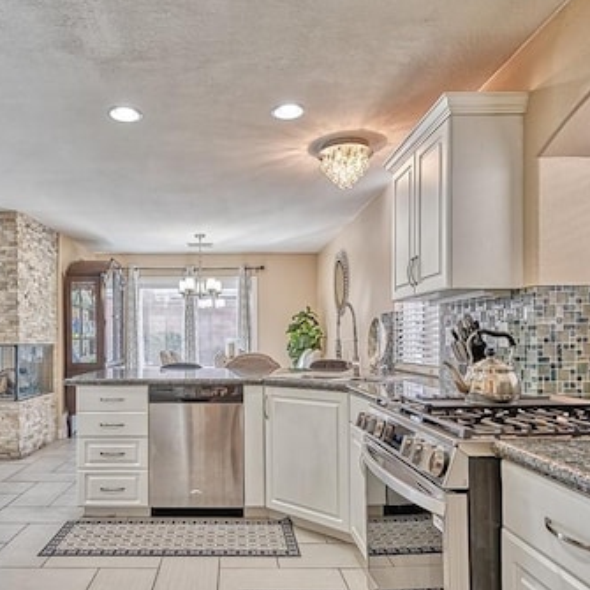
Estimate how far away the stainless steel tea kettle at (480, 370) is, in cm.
199.1
